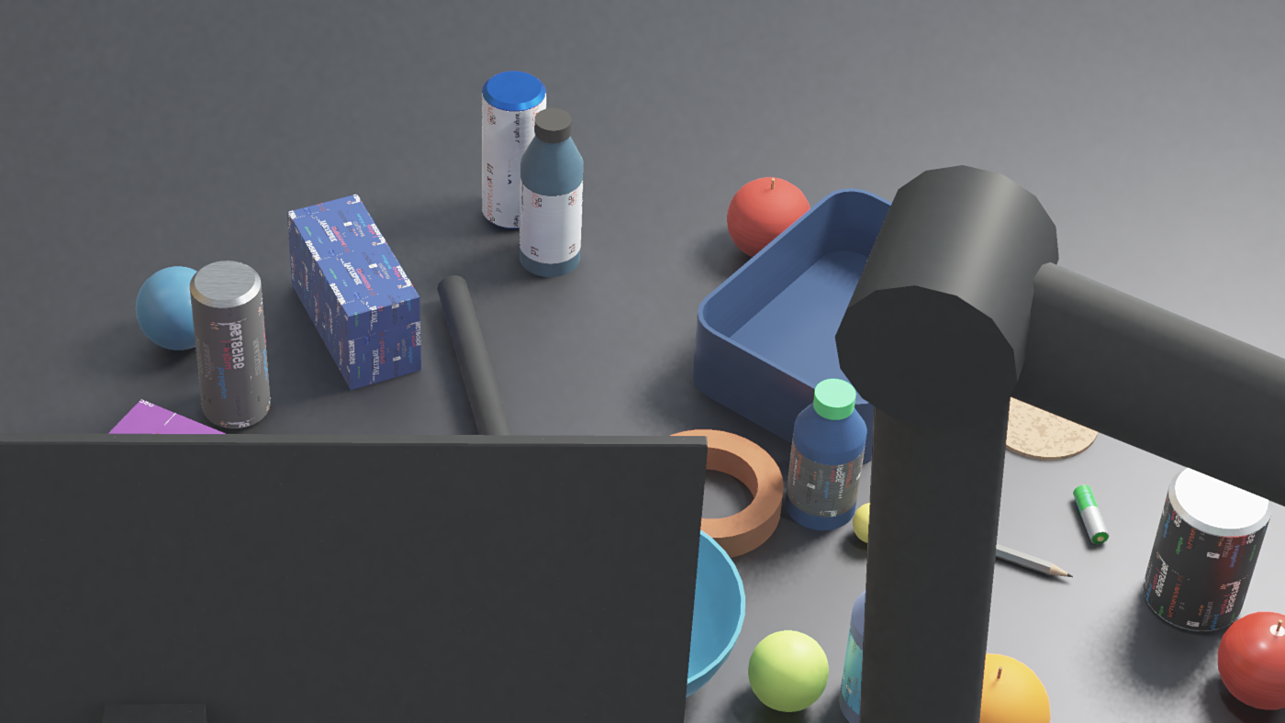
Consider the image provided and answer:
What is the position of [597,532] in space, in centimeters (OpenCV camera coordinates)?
(-2.4, 9.0, 132.2)

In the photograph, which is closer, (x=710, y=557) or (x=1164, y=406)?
(x=1164, y=406)

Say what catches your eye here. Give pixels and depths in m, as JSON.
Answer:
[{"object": "ball", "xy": [787, 671], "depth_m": 1.738}]

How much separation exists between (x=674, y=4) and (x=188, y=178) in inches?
20.22

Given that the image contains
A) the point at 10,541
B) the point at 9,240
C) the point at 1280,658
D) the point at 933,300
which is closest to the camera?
the point at 933,300

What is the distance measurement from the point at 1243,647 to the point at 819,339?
18.11 inches

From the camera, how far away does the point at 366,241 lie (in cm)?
200.6

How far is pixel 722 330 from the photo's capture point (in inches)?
80.26

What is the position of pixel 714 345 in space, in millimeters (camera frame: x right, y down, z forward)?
(56, -13, 1968)

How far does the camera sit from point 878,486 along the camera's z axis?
120.0 centimetres

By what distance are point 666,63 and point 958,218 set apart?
124.3 cm

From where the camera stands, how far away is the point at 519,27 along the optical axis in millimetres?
2364

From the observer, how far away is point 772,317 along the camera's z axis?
6.810ft

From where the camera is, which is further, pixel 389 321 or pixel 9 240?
pixel 9 240

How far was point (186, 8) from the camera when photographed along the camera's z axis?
2363 mm

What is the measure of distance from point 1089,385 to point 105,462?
497 mm

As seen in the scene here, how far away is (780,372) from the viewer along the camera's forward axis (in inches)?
76.21

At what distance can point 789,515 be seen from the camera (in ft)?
6.285
